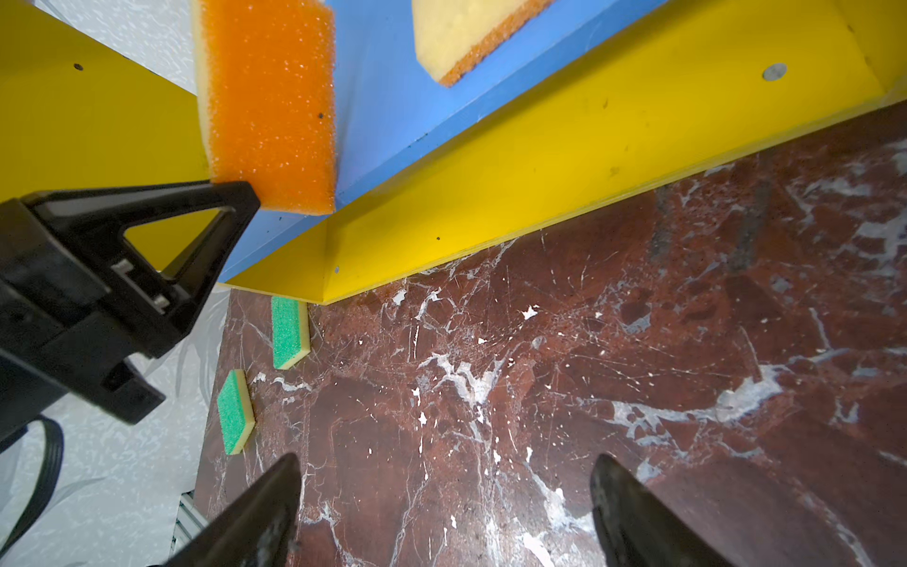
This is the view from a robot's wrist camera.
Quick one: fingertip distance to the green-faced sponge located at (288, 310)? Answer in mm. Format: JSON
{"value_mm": 449}
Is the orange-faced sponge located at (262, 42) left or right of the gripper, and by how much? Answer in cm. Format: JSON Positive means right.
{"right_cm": -9.0}
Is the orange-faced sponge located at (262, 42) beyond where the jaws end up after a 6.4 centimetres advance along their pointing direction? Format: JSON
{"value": true}
